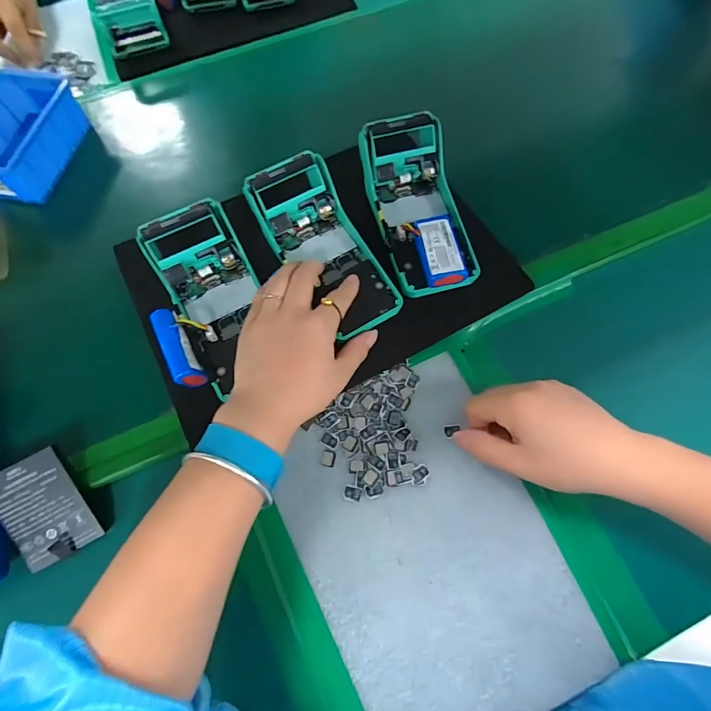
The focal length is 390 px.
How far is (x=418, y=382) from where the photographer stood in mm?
360

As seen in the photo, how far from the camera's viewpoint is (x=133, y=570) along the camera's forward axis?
8.53 inches

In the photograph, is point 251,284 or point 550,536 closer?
point 550,536

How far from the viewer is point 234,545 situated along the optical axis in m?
0.24

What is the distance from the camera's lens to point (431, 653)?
28.7 centimetres

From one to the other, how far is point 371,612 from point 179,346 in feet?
0.85

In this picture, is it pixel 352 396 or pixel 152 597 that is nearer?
pixel 152 597

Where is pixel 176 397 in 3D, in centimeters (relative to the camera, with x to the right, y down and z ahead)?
(-15.6, 3.7, 33.8)

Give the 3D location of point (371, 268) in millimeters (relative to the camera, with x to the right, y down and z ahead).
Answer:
(15, -83, 367)

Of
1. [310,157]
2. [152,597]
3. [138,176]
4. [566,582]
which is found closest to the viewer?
[152,597]

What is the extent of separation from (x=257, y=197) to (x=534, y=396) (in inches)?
11.13

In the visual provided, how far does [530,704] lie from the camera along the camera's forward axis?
0.27 metres

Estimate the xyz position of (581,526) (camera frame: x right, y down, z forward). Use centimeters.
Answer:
(18.7, 14.1, 31.8)

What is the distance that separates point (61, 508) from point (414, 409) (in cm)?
30.6

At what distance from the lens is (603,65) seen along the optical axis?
0.74 meters

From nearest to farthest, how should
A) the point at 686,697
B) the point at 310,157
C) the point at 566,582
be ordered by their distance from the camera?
the point at 686,697 < the point at 566,582 < the point at 310,157

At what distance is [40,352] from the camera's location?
408mm

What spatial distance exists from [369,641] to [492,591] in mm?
102

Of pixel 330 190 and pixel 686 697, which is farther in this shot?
pixel 330 190

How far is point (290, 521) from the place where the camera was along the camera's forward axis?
319 mm

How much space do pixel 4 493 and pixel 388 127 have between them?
0.45m

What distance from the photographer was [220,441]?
254 millimetres

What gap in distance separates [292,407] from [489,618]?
0.729ft
